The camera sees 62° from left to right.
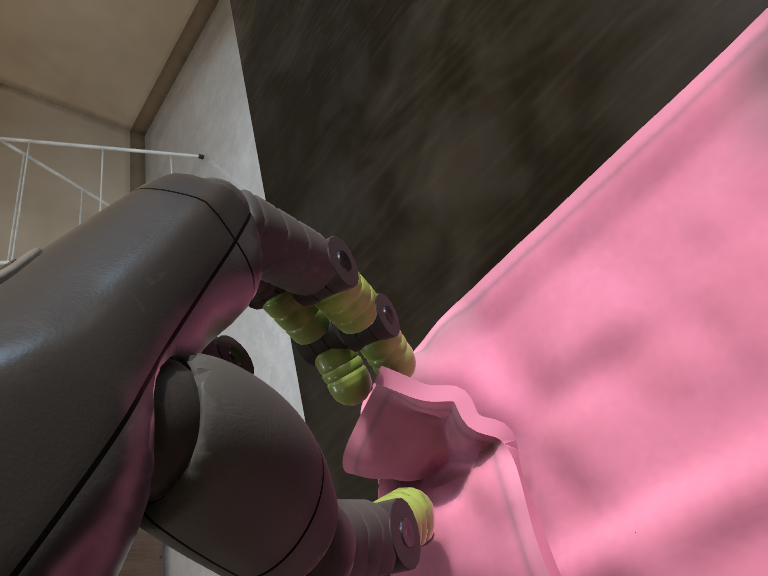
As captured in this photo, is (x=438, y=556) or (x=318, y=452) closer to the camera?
(x=318, y=452)

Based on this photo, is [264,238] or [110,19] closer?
[264,238]

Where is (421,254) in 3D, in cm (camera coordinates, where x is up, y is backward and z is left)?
(1.3, -24.8, -1.5)

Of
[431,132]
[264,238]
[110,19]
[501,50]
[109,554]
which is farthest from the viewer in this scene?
[110,19]

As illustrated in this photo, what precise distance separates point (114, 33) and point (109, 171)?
62.9 centimetres

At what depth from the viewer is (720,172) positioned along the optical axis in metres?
0.158

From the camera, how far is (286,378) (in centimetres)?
170.3

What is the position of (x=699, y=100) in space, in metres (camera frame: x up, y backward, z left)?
(0.049, -0.166, -0.082)

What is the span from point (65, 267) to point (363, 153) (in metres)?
0.212

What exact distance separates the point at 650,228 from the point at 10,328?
0.494ft

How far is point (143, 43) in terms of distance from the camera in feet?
9.860

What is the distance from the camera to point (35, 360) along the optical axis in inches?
3.04

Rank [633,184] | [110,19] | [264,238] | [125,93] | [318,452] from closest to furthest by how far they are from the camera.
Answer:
[318,452] → [264,238] → [633,184] → [110,19] → [125,93]

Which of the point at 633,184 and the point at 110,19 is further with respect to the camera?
the point at 110,19

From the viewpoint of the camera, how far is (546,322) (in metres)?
0.188

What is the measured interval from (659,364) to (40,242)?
283.8 centimetres

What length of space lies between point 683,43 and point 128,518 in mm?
181

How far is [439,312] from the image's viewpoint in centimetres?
23.2

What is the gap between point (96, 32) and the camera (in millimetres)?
2914

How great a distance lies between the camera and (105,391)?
0.269ft

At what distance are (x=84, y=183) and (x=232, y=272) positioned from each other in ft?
10.331

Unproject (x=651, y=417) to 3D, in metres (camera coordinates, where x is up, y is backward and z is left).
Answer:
(-0.032, -0.159, -0.066)

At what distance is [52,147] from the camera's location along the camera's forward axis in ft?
9.657
